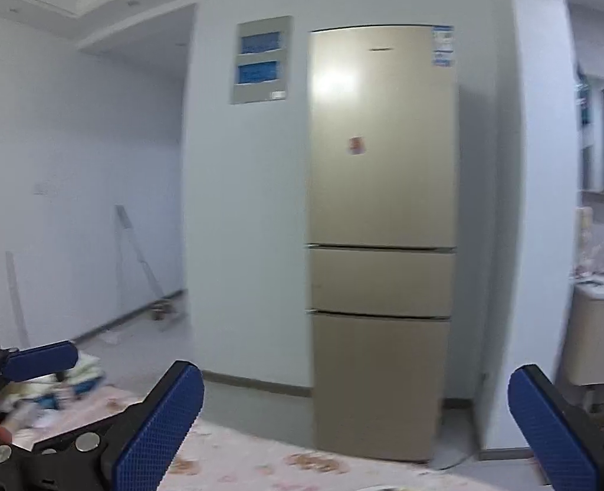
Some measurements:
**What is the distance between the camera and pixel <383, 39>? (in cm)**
112.5cm

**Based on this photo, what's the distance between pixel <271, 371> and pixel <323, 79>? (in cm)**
159.8cm

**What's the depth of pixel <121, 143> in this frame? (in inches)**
115.5in

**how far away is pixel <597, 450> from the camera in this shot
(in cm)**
5.3cm

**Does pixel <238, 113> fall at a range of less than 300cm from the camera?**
yes

